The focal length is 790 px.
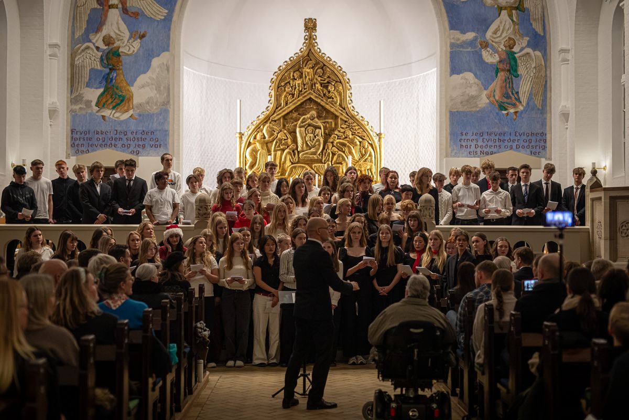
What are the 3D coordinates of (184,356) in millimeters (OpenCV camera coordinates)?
(-1260, 1417, 7625)

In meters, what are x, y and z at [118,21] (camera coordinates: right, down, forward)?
(-4.51, -4.33, 18.16)

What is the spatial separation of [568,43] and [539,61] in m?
0.78

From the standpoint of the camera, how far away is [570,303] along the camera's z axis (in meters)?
5.44

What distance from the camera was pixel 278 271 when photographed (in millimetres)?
10117

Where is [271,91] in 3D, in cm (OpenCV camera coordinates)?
(-103, -287, 1906)

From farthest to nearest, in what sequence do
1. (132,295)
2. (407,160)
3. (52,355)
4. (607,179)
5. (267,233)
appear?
(407,160) → (607,179) → (267,233) → (132,295) → (52,355)

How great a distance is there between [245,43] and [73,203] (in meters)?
8.55

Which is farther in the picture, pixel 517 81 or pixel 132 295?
pixel 517 81

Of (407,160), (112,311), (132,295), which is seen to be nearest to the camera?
(112,311)

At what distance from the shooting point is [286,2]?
67.9 ft

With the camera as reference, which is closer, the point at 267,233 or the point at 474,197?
the point at 267,233

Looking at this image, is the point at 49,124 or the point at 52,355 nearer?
the point at 52,355

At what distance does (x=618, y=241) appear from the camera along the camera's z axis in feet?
39.1

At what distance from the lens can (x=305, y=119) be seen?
750 inches

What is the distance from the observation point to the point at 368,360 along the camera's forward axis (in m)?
9.98

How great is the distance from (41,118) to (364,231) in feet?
31.9

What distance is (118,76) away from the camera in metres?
18.0

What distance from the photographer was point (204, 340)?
877cm

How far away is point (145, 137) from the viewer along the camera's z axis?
17969 mm

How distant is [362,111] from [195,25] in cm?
482

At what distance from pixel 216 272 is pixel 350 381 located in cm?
225

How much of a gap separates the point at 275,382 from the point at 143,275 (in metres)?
2.55
